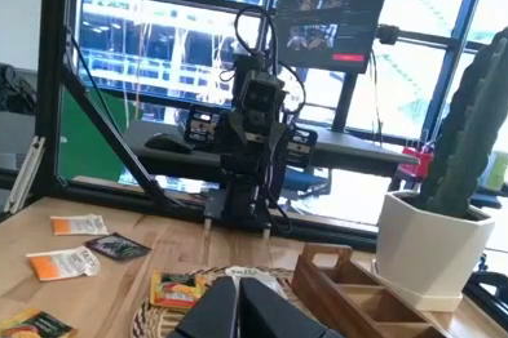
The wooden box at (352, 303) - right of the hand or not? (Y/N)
Y
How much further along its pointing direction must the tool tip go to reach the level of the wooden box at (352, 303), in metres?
0.289
